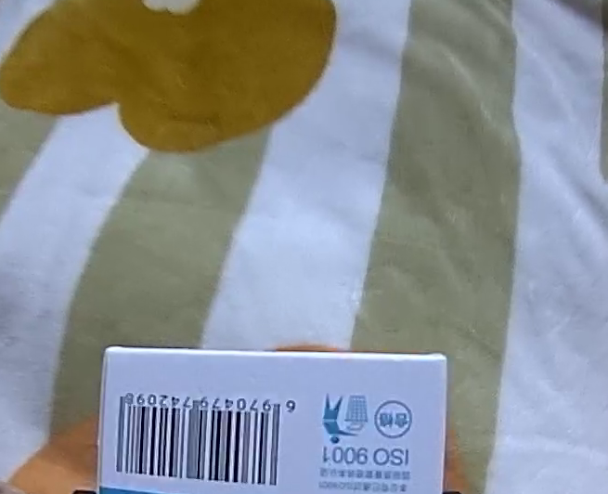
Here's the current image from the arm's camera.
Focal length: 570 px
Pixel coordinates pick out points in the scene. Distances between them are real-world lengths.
The vector from pixel (160, 285) to pixel (316, 426) has a length of 19 centimeters.
Checking pixel (22, 445) against pixel (318, 404), the farther from the camera turns out to be pixel (22, 445).
In the depth comparison of pixel (316, 426) and pixel (161, 188), the closer one is pixel (316, 426).
The range from the camera to pixel (16, 440) is 25 centimeters.
